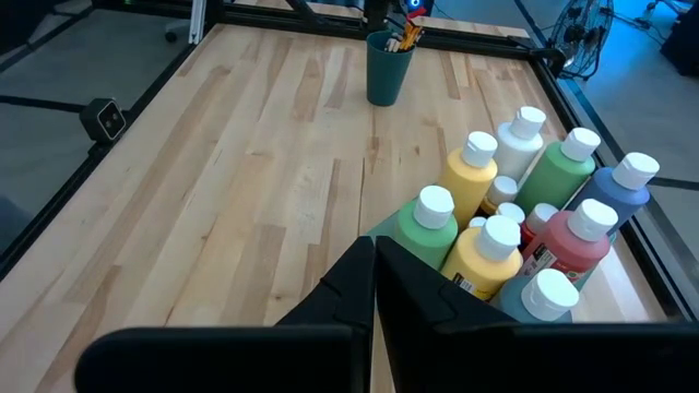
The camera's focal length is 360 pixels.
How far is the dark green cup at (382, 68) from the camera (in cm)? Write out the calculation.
Actual size ≈ 6.6 cm
Opposite edges: (367, 68), (407, 68)
Apparent size = 407 − 367 = 40 px
Depth = focal length × actual size ÷ apparent size = 360 × 6.6 ÷ 40 = 59.4 cm
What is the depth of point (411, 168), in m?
0.53
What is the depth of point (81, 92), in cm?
193.5
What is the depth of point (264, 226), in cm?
43.6
